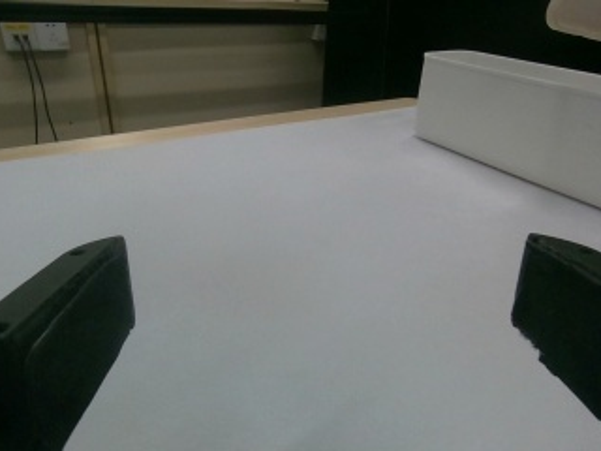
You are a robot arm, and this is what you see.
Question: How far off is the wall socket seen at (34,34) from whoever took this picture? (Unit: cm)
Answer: 114.7

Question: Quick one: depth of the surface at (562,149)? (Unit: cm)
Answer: 37.5

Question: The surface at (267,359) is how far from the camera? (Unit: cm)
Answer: 19.9

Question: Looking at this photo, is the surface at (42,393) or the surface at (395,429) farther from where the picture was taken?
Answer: surface at (395,429)

